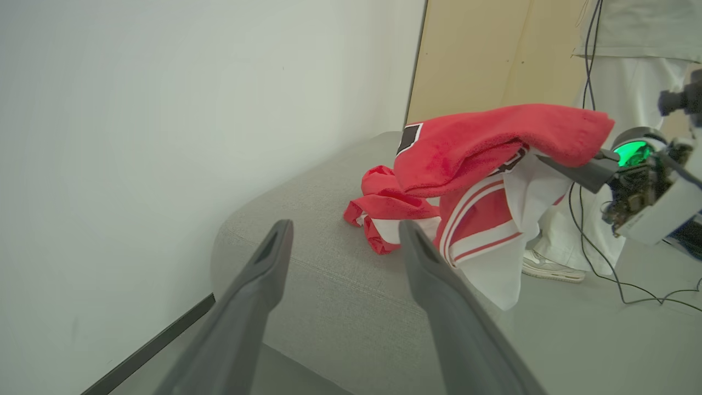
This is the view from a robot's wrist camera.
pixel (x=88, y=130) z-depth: 368 mm
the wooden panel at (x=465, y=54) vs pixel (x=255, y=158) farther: the wooden panel at (x=465, y=54)
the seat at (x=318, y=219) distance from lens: 490 mm
